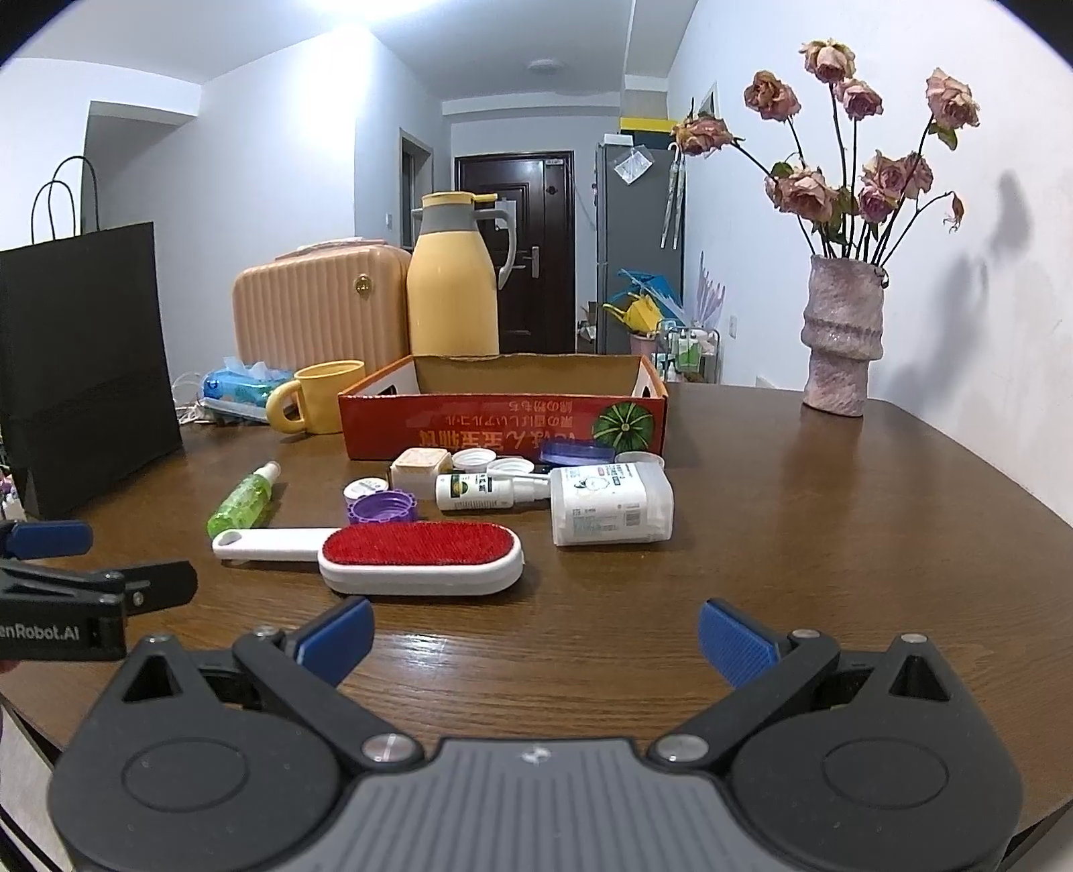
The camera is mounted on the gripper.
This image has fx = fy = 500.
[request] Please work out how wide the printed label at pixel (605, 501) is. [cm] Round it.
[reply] 5 centimetres.
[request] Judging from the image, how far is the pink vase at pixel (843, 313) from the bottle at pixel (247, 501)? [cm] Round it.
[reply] 77 centimetres.
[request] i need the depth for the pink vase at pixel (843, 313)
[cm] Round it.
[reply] 60 centimetres.
